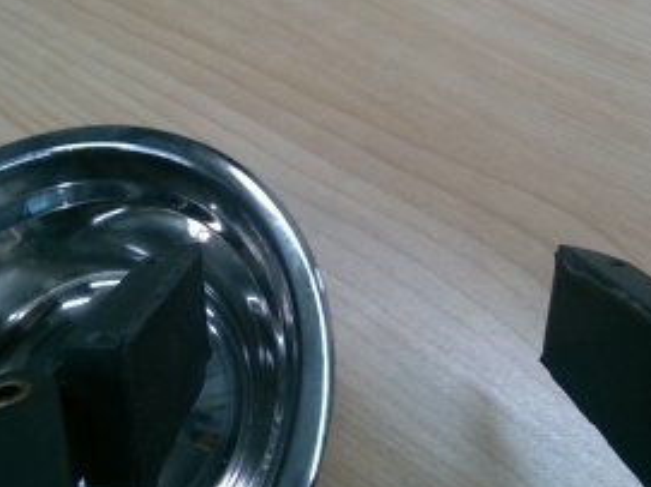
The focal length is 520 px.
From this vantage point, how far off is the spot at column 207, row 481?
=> 13.4 cm
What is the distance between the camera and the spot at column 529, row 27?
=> 20.2 cm
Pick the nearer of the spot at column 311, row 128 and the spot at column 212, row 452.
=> The spot at column 212, row 452
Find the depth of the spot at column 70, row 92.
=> 22.0 cm
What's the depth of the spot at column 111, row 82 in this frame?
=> 21.9 cm
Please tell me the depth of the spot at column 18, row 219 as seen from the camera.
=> 15.7 cm
